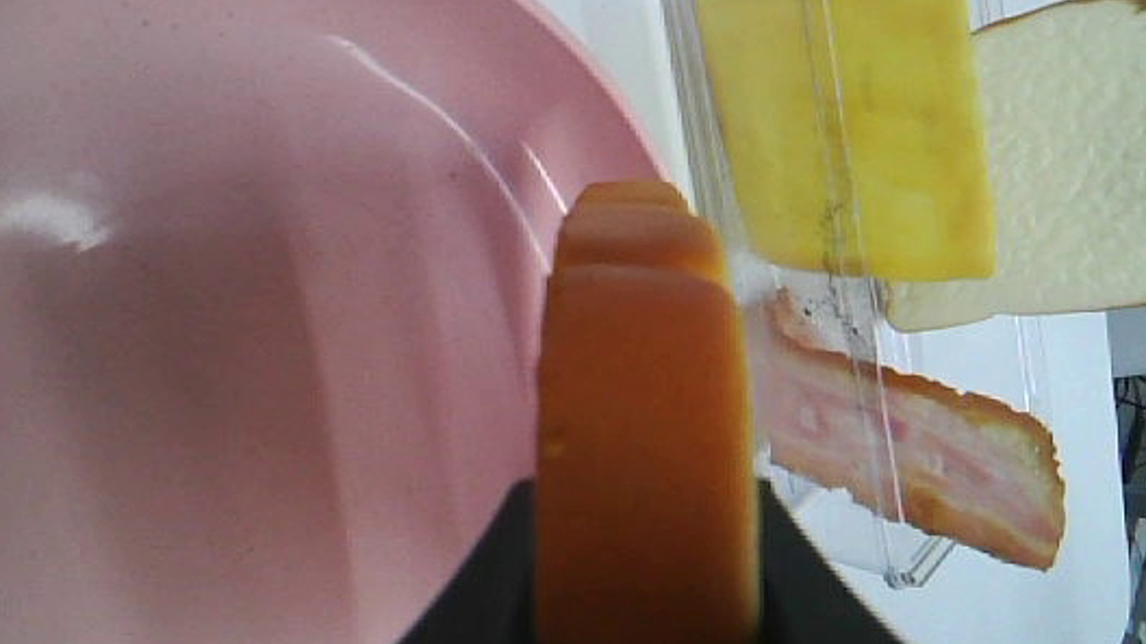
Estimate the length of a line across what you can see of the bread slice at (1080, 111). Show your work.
True span ≈ 10.1 cm
Opposite edges: (1068, 3), (1102, 307)
Span in the image = √((1102 - 1068)² + (307 - 3)²) = 306 px
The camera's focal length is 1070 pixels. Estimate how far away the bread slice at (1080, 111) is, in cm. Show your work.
Depth = focal length · true span / span in the image = 1070 · 10.1 / 306 = 35.3 cm
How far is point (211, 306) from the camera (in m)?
0.186
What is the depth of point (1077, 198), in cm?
35.4
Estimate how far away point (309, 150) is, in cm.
20.2
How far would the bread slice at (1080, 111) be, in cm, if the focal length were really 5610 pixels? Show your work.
Depth = focal length · true span / span in the image = 5610 · 10.1 / 306 = 185.2 cm
